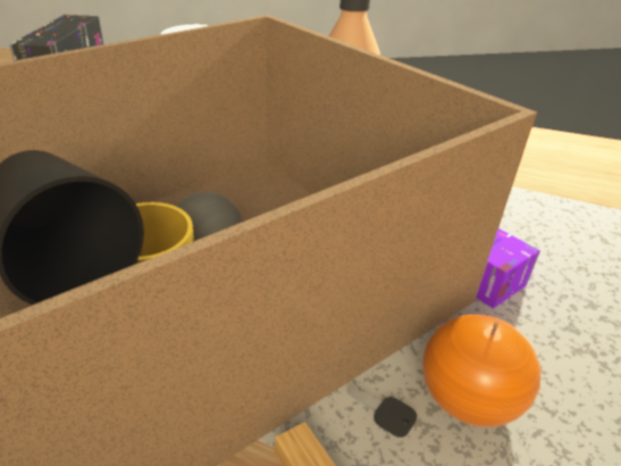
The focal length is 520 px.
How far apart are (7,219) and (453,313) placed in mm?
335

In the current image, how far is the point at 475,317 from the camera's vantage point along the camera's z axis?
1.162ft

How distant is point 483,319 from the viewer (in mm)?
350

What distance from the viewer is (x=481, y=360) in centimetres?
32.6

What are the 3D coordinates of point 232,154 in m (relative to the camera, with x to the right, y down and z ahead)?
(-0.089, -0.089, 0.588)

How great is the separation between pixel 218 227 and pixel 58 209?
0.12 metres

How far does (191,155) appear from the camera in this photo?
552 millimetres

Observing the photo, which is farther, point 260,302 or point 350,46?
point 350,46

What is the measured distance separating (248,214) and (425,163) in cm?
27.0

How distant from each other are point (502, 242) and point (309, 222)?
0.26 m

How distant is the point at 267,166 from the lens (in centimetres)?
62.1

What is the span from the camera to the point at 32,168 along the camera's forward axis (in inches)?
12.05

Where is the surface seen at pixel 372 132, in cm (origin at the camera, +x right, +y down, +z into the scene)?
(5.4, -8.9, 47.1)

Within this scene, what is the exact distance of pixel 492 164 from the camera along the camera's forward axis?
1.159 feet

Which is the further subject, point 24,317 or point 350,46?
point 350,46

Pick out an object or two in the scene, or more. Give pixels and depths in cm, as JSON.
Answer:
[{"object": "cup", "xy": [58, 225], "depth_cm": 37.6}, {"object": "key", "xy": [387, 412], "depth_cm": 35.9}]

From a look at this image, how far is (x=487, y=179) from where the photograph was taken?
360mm

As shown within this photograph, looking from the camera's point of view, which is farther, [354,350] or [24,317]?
[354,350]
